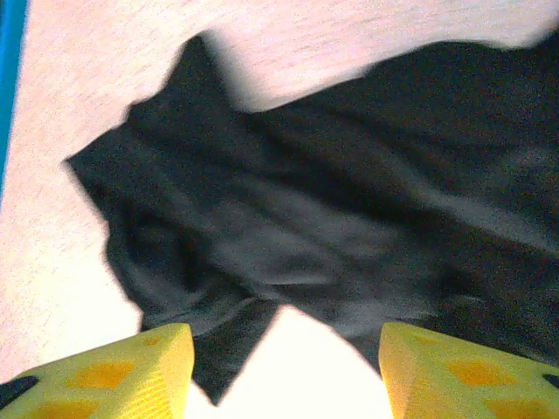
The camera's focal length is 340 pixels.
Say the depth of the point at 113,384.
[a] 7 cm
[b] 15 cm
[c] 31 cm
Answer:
a
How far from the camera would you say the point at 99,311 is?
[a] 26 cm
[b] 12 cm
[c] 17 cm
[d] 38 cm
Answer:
d
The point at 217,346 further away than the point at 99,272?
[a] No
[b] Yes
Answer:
a
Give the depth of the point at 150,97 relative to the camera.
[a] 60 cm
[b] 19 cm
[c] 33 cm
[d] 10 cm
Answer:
c
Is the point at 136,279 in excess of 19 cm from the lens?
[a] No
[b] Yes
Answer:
b
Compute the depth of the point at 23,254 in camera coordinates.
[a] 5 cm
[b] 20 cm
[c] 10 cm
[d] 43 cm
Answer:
d
